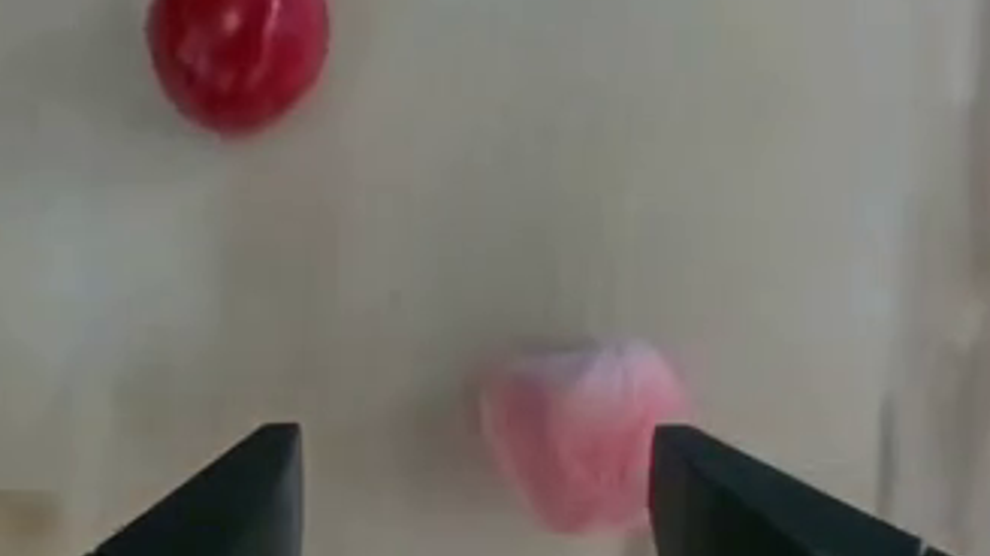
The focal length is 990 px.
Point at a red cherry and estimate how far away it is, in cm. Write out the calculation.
Position in the image: (236, 25)
Opposite edges: (153, 9), (318, 75)
Size in pixels = √((318 − 153)² + (75 − 9)²) = 178 px
Real size ≈ 2.4 cm
Distance = focal length × real size / size in pixels = 990 × 2.4 / 178 = 13.3 cm
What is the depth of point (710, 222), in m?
0.165
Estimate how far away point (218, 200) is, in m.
0.154
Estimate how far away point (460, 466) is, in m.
0.159
